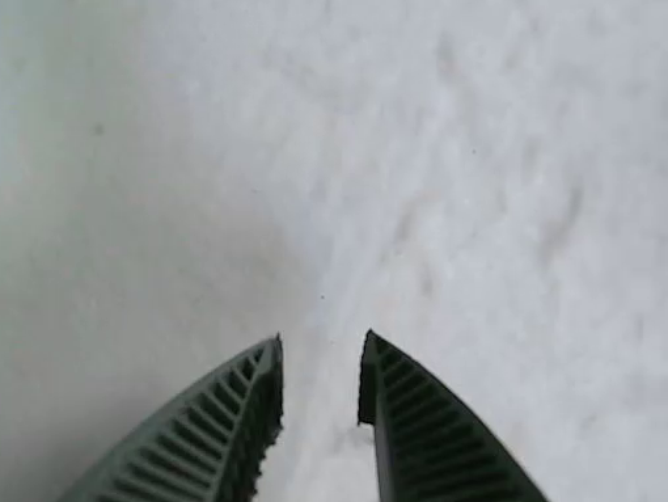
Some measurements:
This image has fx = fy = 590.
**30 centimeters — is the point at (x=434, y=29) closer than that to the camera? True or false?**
True.

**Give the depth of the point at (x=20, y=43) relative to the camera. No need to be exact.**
Roughly 19 centimeters.

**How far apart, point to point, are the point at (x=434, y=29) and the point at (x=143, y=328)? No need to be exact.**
I'd say 12 centimeters.

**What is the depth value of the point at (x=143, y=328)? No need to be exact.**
The camera is 18 centimeters from the point at (x=143, y=328).

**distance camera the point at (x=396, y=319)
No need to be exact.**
17 centimeters from the camera.

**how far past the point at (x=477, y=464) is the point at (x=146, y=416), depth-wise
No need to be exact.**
It's 8 centimeters deeper.

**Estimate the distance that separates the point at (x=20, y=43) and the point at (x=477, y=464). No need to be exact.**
About 19 centimeters, straight-line.

